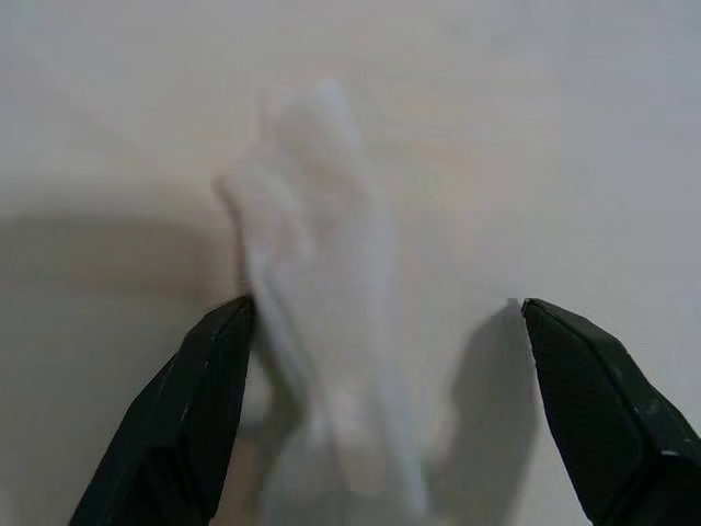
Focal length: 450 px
### distance the crumpled white tissue at <318, 296> and the spot at <146, 434>
1.6 inches

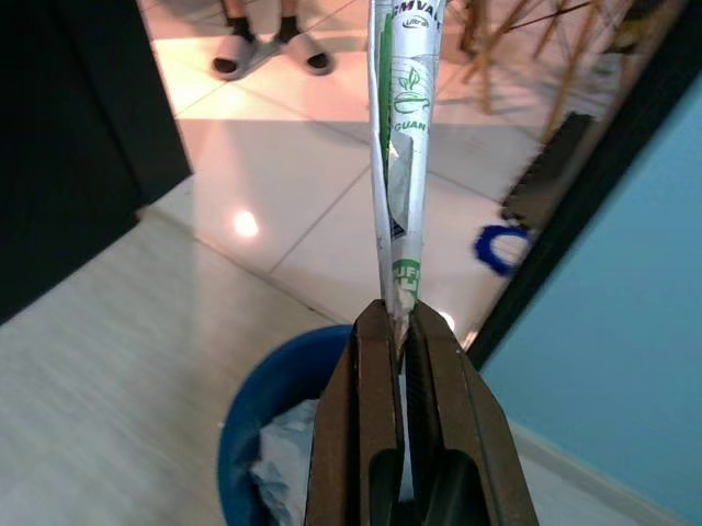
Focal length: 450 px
### distance the flattened white tube at <399, 164> and the spot at <659, 331>
17.3 inches

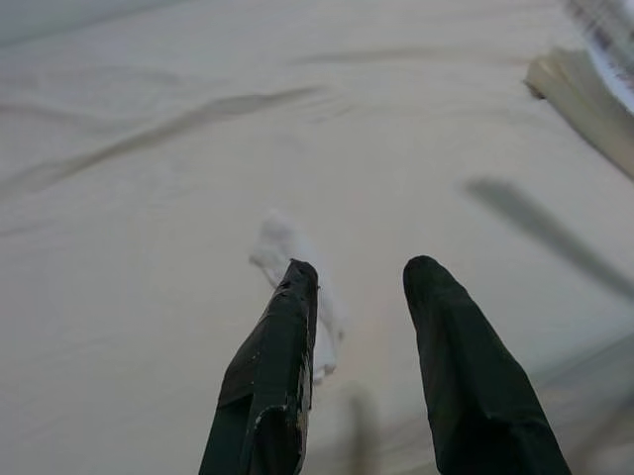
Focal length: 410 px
### distance the spot at <82, 164> and the crumpled white tissue at <277, 238>
11.0 inches

